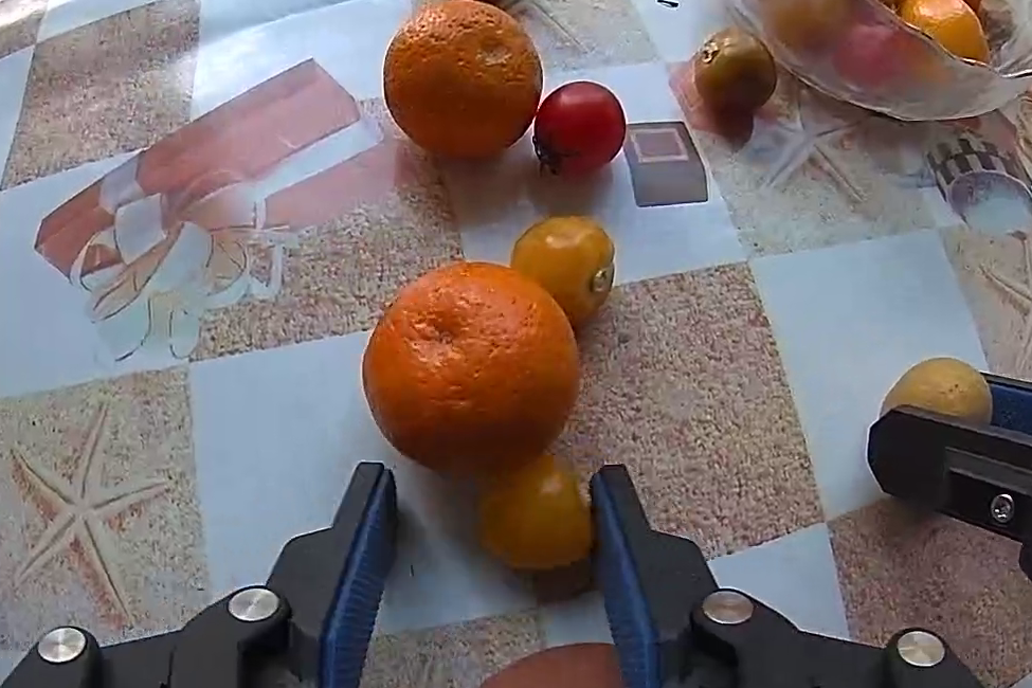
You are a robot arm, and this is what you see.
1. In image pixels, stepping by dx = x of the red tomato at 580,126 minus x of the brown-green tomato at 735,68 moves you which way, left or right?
left
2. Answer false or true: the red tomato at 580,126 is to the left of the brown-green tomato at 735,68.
true
